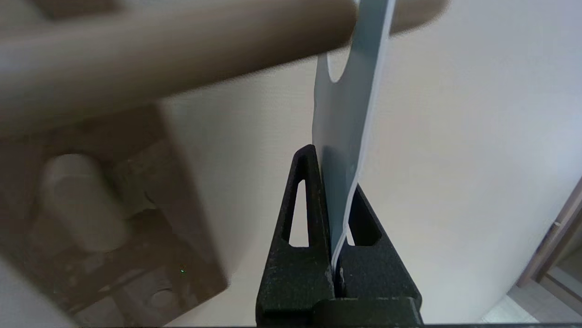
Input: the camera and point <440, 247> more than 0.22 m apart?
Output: Yes
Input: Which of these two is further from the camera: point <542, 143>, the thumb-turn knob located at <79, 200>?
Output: Point <542, 143>
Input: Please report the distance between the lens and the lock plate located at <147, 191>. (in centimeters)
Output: Approximately 13.0 cm
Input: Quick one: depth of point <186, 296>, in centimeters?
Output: Approximately 17.4 cm
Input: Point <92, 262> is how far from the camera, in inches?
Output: Approximately 5.2 in
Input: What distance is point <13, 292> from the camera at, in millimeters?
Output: Approximately 141 mm
